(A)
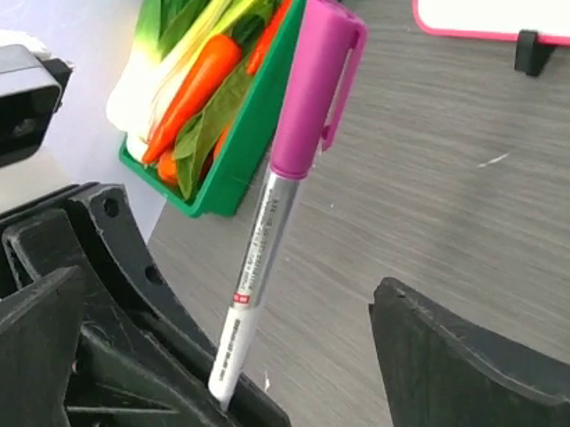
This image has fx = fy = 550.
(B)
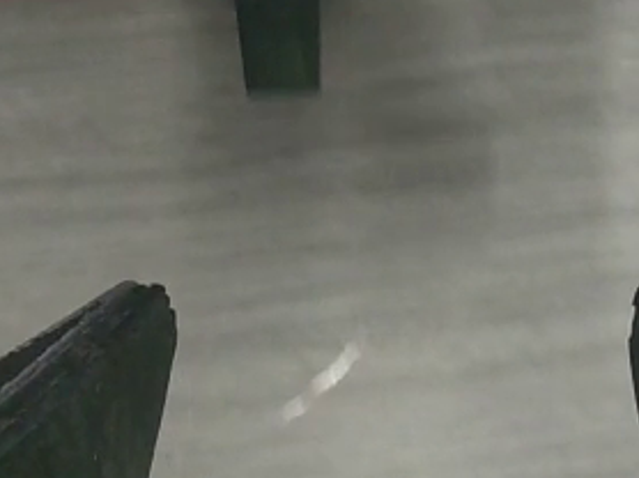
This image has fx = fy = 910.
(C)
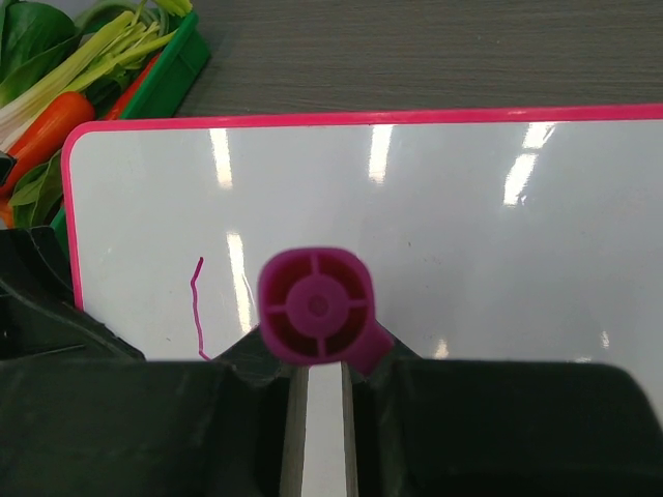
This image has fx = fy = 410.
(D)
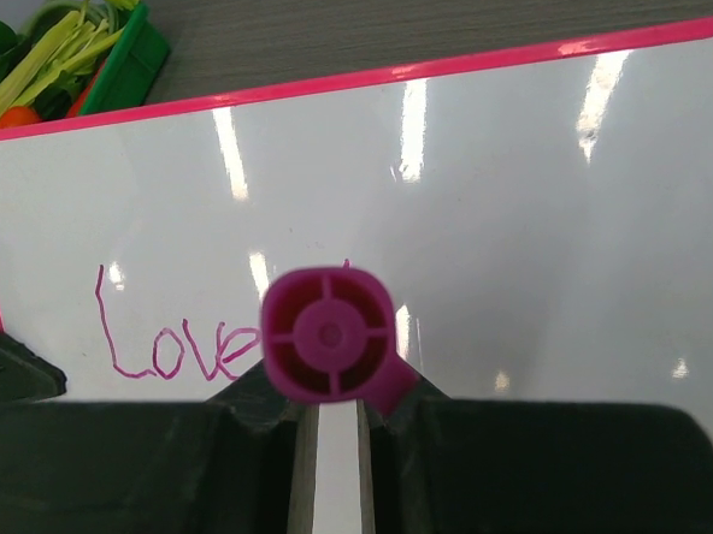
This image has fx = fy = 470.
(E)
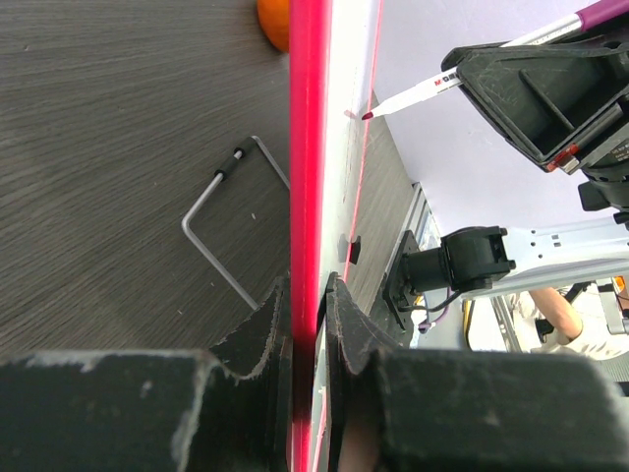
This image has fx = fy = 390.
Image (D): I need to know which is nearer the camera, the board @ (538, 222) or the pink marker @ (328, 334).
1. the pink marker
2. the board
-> 1
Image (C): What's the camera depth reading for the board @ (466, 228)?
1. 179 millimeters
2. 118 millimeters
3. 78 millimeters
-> 1
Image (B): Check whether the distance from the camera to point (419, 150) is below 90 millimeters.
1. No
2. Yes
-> 1
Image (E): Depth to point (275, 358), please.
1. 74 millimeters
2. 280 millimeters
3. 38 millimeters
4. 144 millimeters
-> 1
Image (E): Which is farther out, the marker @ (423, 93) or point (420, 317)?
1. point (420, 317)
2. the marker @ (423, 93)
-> 1
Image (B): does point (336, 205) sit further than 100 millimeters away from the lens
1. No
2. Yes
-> 2
